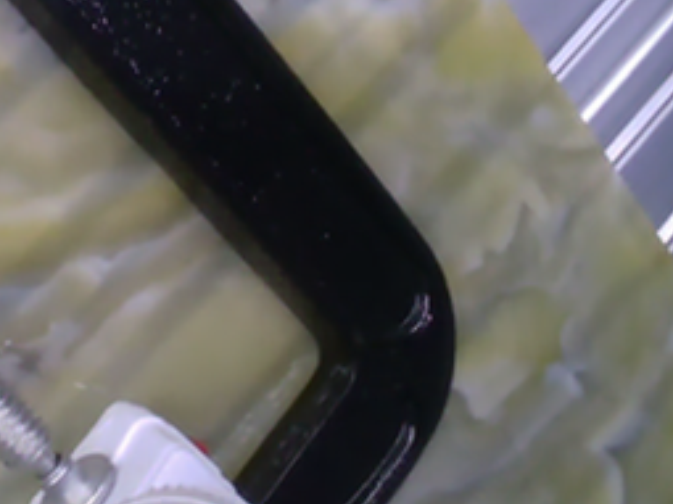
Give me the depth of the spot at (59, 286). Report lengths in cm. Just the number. 32.0
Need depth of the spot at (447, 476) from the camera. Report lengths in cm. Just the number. 39.8
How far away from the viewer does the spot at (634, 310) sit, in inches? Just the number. 17.0
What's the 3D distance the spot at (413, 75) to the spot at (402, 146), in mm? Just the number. 22
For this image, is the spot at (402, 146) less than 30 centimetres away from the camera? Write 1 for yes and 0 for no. 0
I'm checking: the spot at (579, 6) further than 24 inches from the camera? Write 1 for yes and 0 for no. 0
